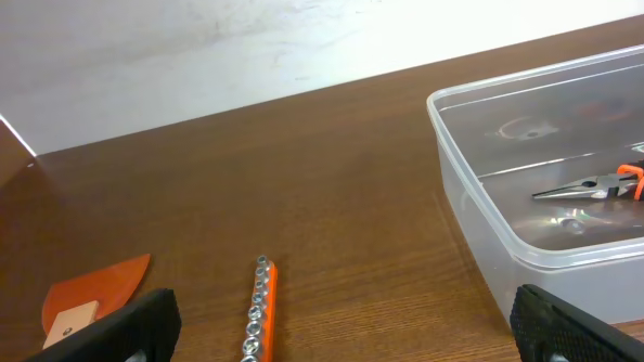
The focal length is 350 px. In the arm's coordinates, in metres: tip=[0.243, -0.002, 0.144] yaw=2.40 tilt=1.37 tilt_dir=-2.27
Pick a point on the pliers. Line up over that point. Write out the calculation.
Pliers: pixel (630, 183)
Spot straight below the gripper: below the picture
Offset right in the picture: about 0.213 m
Offset up in the picture: about 0.175 m
Picture right, in the arm's axes = (cos(yaw), sin(yaw)) = (cos(2.40), sin(2.40)) = (-0.737, 0.675)
Picture up, in the arm's axes = (-sin(yaw), cos(yaw)) = (-0.675, -0.737)
Move = offset right * picture right + offset up * picture up = 0.213 * (-0.737, 0.675) + 0.175 * (-0.675, -0.737) = (-0.275, 0.015) m
Target = tip + move = (0.243, -0.002) + (-0.275, 0.015) = (-0.032, 0.013) m
Length of the move = sqrt((-0.275)^2 + 0.015^2) = 0.275 m
Already lined up (within 0.02 m)? 0.275 >= 0.02, so no
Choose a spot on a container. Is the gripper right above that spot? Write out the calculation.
Container: pixel (514, 205)
Spot straight below the gripper: below the picture
Offset right in the picture: about 0.123 m
Offset up in the picture: about 0.184 m
Picture right, in the arm's axes = (cos(yaw), sin(yaw)) = (cos(2.40), sin(2.40)) = (-0.737, 0.675)
Picture up, in the arm's axes = (-sin(yaw), cos(yaw)) = (-0.675, -0.737)
Move = offset right * picture right + offset up * picture up = 0.123 * (-0.737, 0.675) + 0.184 * (-0.675, -0.737) = (-0.215, -0.053) m
Target = tip + move = (0.243, -0.002) + (-0.215, -0.053) = (0.028, -0.055) m
Length of the move = sqrt((-0.215)^2 + (-0.053)^2) = 0.221 m
Lined up (within 0.02 m)? 0.221 >= 0.02, so no
